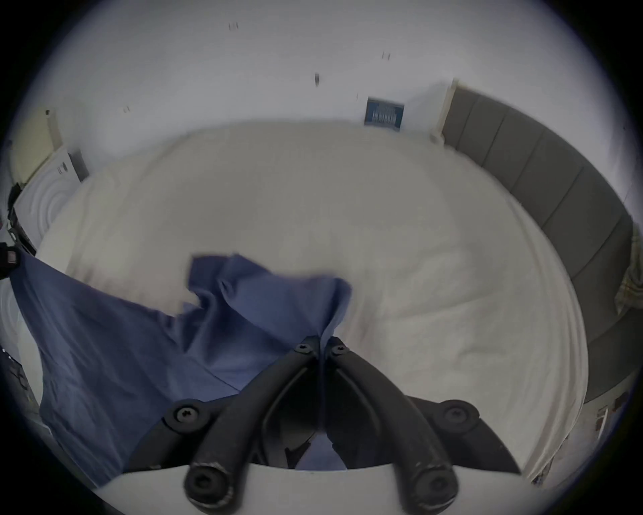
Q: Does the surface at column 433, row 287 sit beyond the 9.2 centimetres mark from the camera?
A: yes
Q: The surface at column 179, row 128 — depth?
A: The depth is 59.9 centimetres.
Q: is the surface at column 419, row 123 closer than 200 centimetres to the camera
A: yes
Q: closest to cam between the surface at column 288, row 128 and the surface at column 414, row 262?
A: That would be the surface at column 414, row 262.
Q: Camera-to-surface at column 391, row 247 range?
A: The depth is 23.4 centimetres.
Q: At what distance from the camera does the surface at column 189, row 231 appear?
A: Approximately 23.5 centimetres.
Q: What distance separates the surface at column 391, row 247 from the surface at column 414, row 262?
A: ~3.5 centimetres
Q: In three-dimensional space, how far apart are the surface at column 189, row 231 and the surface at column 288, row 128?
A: My estimate is 50.4 centimetres.
